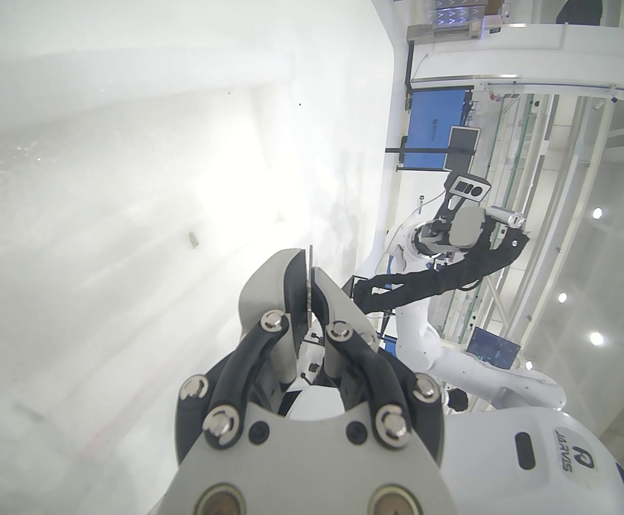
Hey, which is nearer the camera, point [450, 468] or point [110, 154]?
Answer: Point [110, 154]
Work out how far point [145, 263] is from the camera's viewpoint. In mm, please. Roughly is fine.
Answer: About 149 mm
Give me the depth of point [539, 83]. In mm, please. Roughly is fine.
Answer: About 2588 mm
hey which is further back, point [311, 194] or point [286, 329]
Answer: Point [311, 194]
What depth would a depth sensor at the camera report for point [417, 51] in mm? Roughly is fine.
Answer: About 3202 mm
